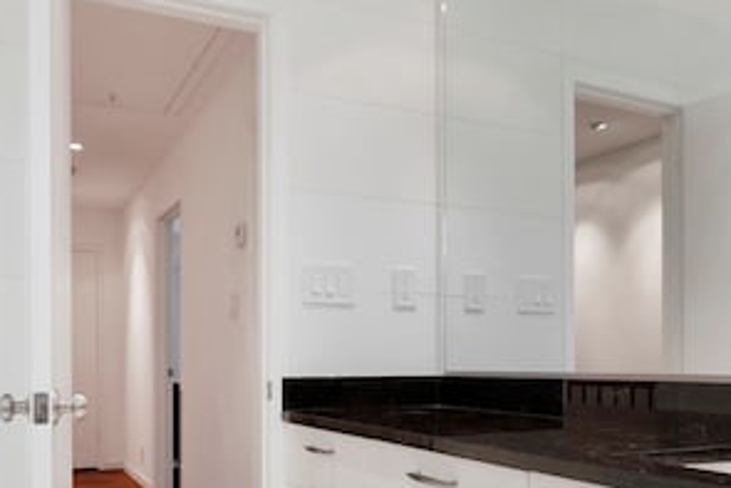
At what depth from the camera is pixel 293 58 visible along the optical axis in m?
2.19

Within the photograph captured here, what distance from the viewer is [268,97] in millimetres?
2141

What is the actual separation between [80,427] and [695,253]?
5.68 meters

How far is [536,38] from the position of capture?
7.15 ft

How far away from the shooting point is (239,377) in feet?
10.2

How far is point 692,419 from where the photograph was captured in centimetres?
150

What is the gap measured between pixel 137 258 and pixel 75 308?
1019 millimetres

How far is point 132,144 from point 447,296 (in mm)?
3051

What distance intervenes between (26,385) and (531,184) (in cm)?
154

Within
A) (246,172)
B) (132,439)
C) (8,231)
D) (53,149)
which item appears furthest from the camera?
(132,439)

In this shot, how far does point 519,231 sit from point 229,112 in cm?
175

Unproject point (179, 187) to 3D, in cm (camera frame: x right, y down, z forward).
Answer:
(-122, -35, 438)

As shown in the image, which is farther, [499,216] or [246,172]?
[246,172]

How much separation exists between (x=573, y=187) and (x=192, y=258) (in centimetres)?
263

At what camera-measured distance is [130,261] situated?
6.02m

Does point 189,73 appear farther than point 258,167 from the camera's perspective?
Yes

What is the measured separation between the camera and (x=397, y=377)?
7.23 ft

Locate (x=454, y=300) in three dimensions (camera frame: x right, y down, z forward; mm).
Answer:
(298, 205, 2303)

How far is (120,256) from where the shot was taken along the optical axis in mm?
6448

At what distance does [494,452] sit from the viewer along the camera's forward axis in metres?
1.13

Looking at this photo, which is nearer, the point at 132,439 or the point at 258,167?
the point at 258,167

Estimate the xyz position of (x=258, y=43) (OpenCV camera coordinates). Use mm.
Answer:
(-342, -612, 2200)

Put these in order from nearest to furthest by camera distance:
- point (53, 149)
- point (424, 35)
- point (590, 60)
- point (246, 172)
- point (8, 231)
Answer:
point (53, 149)
point (8, 231)
point (590, 60)
point (424, 35)
point (246, 172)
